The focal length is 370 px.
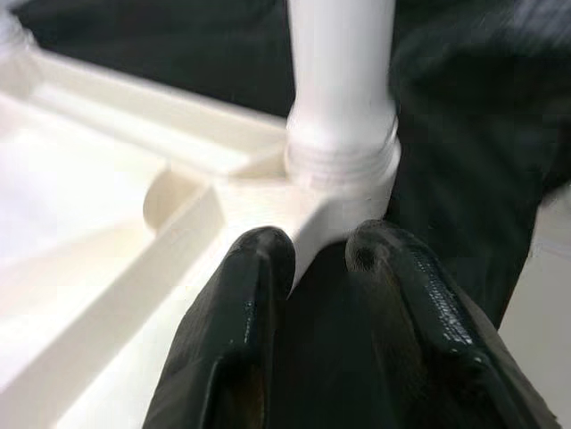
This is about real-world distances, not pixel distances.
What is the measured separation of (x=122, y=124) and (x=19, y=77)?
4.36 inches

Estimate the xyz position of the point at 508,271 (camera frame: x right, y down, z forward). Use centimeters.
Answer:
(9.8, 2.7, 16.1)

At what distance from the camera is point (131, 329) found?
144 millimetres

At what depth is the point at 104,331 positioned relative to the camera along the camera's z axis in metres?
0.137

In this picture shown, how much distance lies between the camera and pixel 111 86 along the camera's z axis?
24.3 centimetres

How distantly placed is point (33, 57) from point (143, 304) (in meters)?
0.242

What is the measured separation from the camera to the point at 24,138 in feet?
0.810

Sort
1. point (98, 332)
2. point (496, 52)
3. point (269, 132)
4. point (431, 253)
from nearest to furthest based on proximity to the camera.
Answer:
1. point (431, 253)
2. point (98, 332)
3. point (269, 132)
4. point (496, 52)

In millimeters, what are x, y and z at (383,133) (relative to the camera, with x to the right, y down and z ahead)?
(37, -31, 145)

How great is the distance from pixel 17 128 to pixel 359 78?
0.242m

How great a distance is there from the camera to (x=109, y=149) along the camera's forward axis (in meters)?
0.206

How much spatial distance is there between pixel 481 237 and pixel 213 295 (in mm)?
150

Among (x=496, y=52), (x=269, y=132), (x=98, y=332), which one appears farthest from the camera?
(x=496, y=52)

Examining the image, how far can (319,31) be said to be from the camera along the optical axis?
4.74 inches

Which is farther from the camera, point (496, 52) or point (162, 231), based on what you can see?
point (496, 52)

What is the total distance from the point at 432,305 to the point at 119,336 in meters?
0.124

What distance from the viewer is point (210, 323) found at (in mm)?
61

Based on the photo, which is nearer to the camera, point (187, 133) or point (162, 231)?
point (162, 231)

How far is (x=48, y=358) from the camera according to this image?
4.92 inches

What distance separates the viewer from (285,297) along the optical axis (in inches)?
3.59

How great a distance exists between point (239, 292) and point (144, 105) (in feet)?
0.675

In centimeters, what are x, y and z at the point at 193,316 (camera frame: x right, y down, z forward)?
(-1.7, 1.9, 6.6)

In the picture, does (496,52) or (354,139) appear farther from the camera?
(496,52)
